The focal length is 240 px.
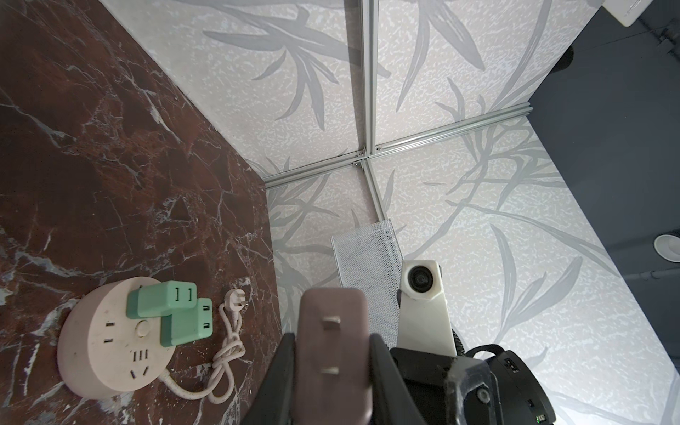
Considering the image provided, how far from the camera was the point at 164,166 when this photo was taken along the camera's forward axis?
1.222 ft

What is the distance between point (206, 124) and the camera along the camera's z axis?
528 mm

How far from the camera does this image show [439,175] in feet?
2.65

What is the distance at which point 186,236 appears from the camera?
382mm

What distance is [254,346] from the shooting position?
50.8 centimetres

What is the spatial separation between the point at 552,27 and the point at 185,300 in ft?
2.97

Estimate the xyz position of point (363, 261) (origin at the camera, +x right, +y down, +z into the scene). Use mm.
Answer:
(75, 138, 708)

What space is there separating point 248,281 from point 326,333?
1.701 ft

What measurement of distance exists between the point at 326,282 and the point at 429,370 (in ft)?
1.93

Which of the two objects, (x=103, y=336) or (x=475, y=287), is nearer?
(x=103, y=336)

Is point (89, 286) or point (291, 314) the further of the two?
point (291, 314)

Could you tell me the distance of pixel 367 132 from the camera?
2.394 ft

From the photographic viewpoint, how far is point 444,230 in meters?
0.75

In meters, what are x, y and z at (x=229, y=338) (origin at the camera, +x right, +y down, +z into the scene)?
(-0.175, 0.190, 0.382)

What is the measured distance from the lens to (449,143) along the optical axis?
83.9 cm

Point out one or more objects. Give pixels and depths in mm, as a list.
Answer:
- plug [333, 353]: 81 mm

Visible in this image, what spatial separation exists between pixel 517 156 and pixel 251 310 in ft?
3.01

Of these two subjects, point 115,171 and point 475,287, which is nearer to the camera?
point 115,171
